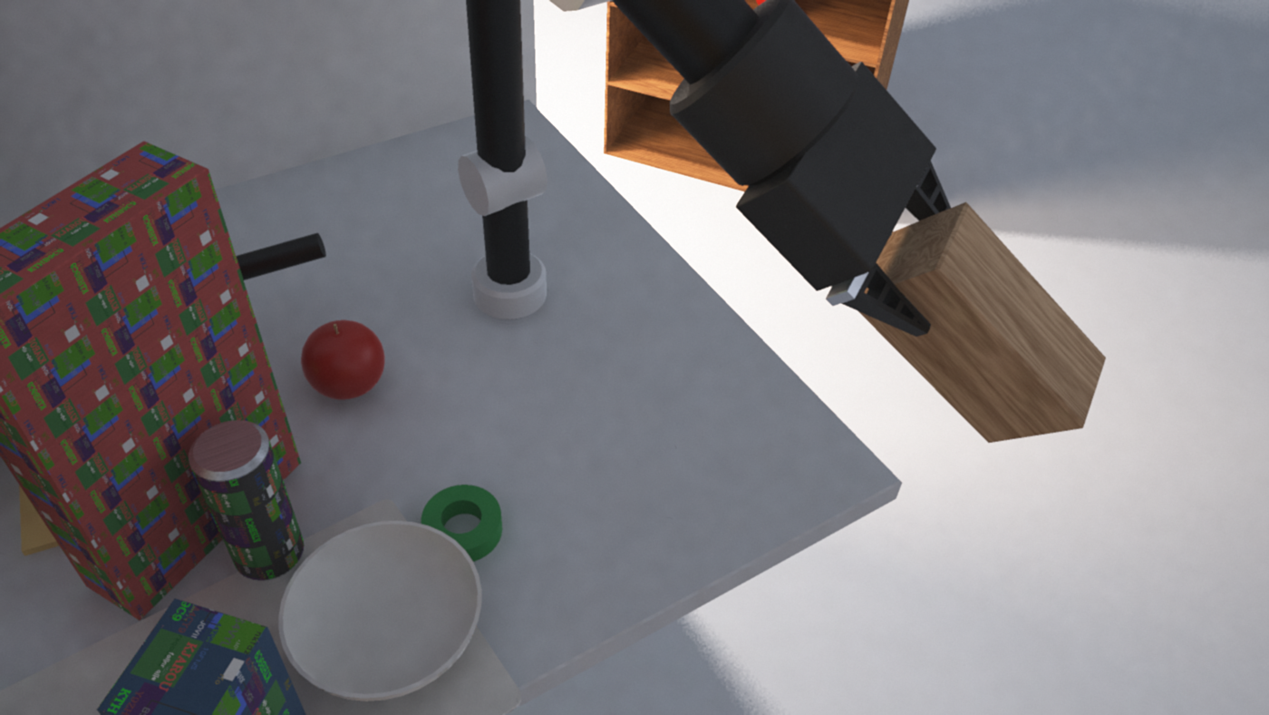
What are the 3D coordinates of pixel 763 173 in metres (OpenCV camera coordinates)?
(0.057, -0.081, 0.447)

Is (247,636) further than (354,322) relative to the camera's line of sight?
No

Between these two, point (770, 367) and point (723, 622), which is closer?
point (770, 367)

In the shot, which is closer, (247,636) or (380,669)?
(247,636)

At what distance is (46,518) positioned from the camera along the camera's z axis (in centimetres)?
69.0

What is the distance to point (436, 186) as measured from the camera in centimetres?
112.8

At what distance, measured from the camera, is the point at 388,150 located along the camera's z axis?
3.845 ft

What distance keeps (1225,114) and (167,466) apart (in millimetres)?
2703

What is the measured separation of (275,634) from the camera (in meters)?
0.74

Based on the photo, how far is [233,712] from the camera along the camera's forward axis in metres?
0.58

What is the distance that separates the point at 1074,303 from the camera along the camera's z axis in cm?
204.1

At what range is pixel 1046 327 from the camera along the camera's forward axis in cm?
49.0

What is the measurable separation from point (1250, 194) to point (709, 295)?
1.90 meters

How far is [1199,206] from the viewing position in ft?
7.51

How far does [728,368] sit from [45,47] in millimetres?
695

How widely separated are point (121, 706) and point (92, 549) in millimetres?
161

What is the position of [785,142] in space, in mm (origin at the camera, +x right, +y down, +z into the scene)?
(65, -93, 435)
